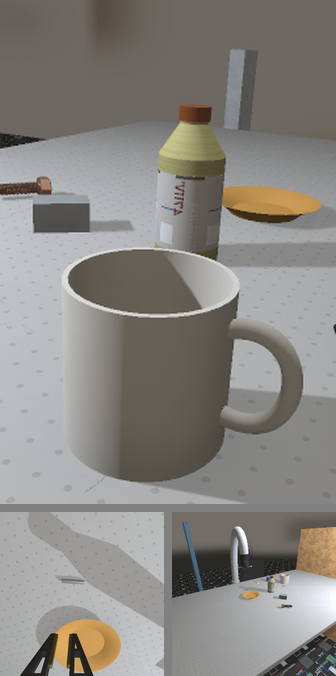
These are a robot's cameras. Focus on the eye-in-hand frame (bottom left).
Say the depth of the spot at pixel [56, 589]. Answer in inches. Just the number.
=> 9.9
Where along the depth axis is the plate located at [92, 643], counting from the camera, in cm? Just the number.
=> 29.8
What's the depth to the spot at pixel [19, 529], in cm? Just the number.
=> 21.1
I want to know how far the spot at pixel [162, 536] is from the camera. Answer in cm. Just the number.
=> 21.7
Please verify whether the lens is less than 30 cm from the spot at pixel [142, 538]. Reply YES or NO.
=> YES.
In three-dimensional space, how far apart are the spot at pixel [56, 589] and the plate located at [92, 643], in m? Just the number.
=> 0.143
